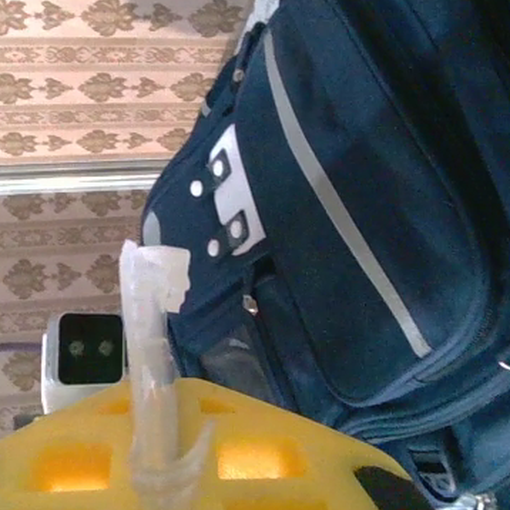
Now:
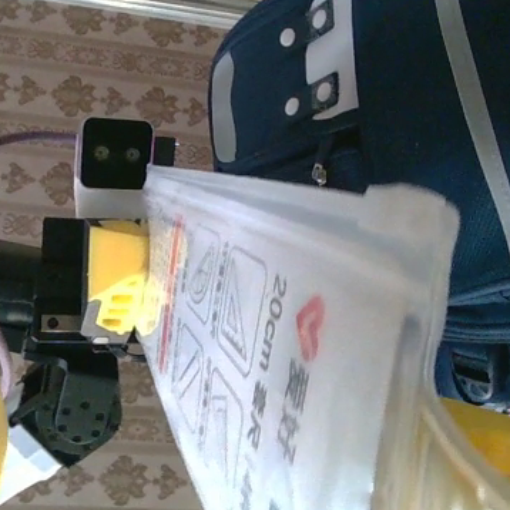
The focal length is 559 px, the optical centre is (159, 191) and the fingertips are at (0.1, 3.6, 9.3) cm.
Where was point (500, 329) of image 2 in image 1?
[432, 414]
